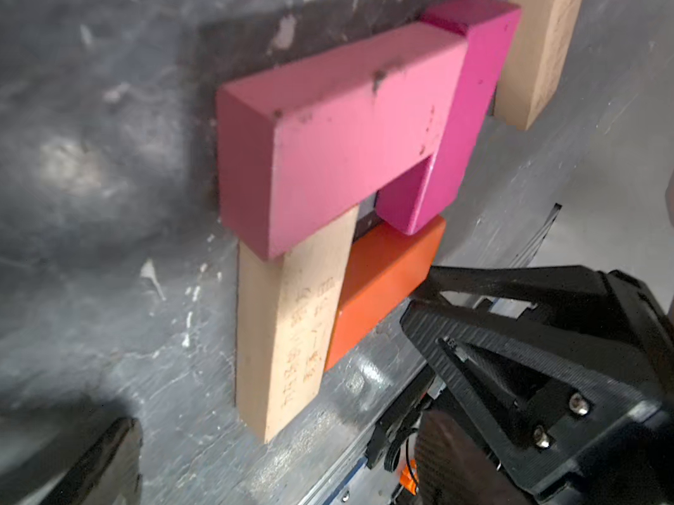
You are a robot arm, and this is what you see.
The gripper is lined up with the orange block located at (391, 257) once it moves 34 millimeters right and 15 millimeters up.
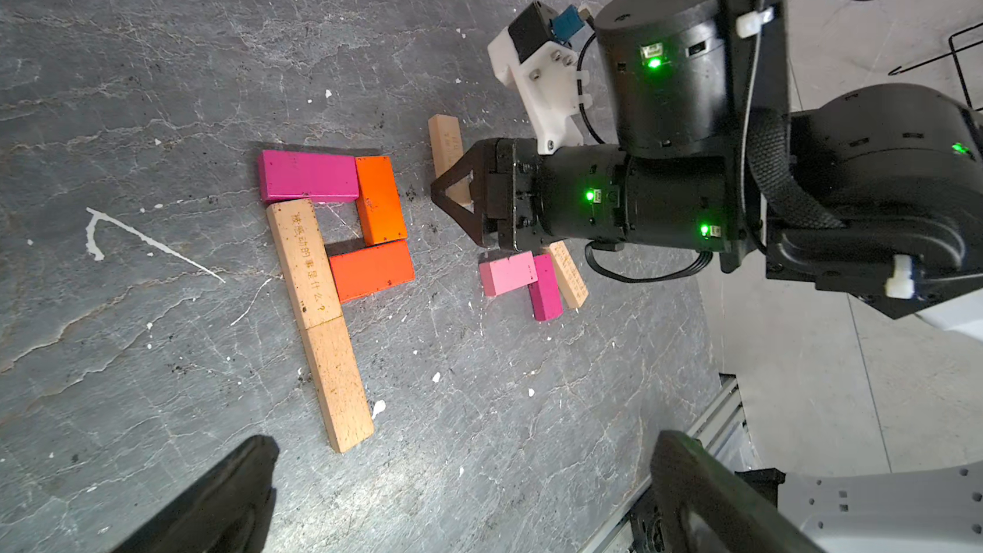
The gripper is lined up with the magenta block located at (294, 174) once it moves 109 millimeters left and 11 millimeters up.
